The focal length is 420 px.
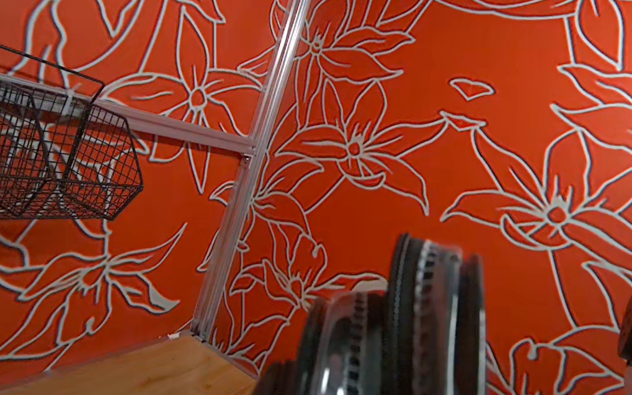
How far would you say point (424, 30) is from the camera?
80.0 centimetres

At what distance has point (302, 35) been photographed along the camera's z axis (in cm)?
95.6

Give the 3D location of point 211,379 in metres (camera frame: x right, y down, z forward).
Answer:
(-0.179, 0.300, 0.825)

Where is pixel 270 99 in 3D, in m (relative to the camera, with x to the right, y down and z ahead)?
(-0.099, -0.215, 0.966)

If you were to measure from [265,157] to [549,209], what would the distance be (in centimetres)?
61.0

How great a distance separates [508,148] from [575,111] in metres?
0.126

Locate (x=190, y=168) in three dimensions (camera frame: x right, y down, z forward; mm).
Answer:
(-241, -60, 870)

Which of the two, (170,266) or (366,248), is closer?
(366,248)

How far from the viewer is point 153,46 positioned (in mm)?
714

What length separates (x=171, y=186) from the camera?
84.8 centimetres

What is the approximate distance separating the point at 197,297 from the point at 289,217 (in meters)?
0.269

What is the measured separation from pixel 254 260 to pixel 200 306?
0.156 meters

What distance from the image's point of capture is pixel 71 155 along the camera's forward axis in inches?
25.51

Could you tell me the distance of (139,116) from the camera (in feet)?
2.376

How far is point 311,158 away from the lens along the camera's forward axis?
0.922 meters

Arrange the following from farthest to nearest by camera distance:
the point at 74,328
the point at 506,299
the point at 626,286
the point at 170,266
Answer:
the point at 170,266 → the point at 74,328 → the point at 506,299 → the point at 626,286

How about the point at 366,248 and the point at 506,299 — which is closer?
the point at 506,299

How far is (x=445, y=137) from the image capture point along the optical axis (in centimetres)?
76.8

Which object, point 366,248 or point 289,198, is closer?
point 366,248

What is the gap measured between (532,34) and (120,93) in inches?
27.92

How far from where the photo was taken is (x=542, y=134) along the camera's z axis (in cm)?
67.8

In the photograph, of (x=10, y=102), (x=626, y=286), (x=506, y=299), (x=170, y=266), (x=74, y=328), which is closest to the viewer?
(x=10, y=102)

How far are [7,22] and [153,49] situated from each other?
203 mm
